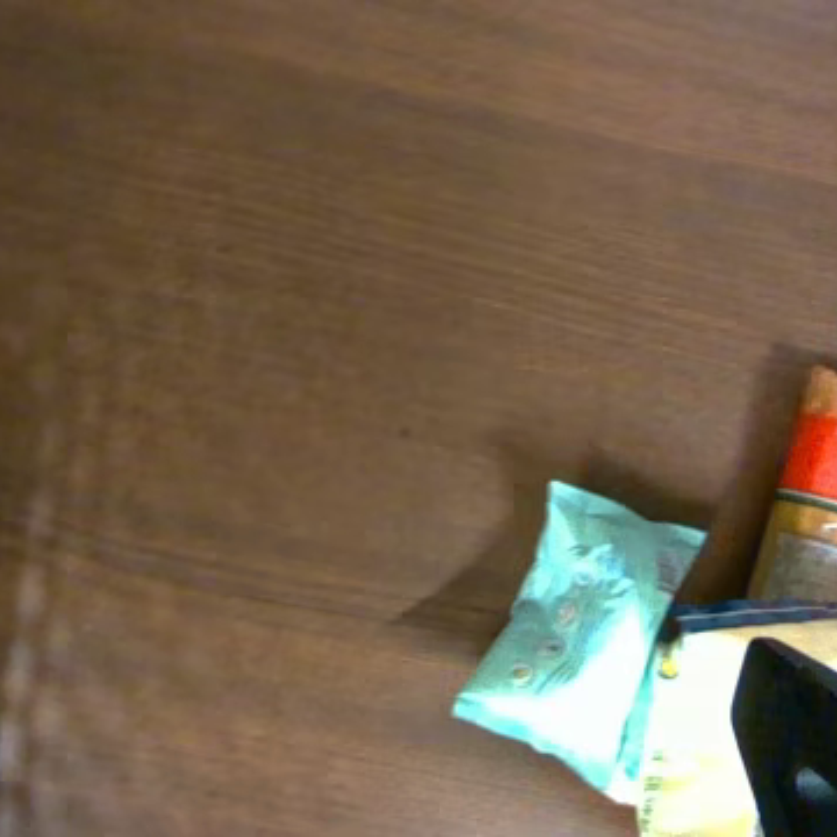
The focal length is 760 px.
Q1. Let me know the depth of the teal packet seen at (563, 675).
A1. 13.1 inches

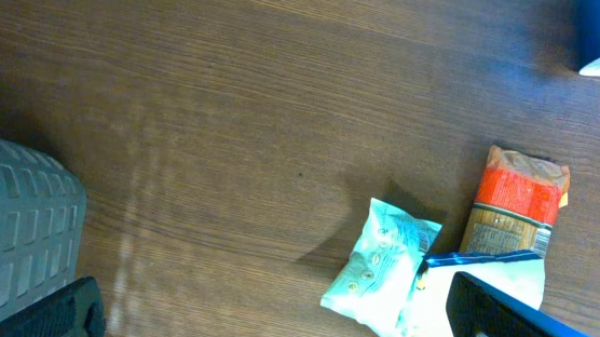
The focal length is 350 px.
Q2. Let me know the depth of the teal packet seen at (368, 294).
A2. 13.2 inches

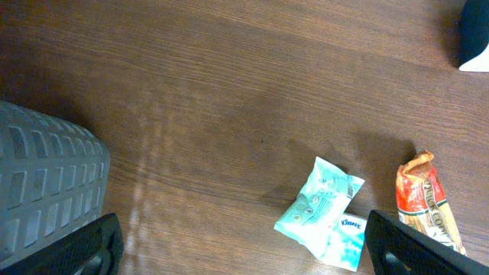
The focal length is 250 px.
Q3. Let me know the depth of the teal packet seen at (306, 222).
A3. 13.3 inches

